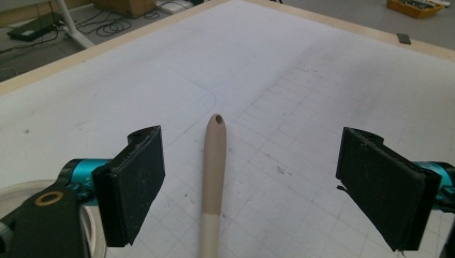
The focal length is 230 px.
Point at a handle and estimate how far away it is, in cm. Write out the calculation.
Pixel: (214, 172)
Opposite edges: (201, 185), (222, 186)
Size in the image = sqrt((222 - 201)**2 + (186 - 185)**2) = 21 px
True size ~ 1.9 cm
Distance = focal length * true size / size in the image = 230 * 1.9 / 21 = 20.8 cm
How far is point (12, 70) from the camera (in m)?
1.435
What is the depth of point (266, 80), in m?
0.341
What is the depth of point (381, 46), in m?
0.430
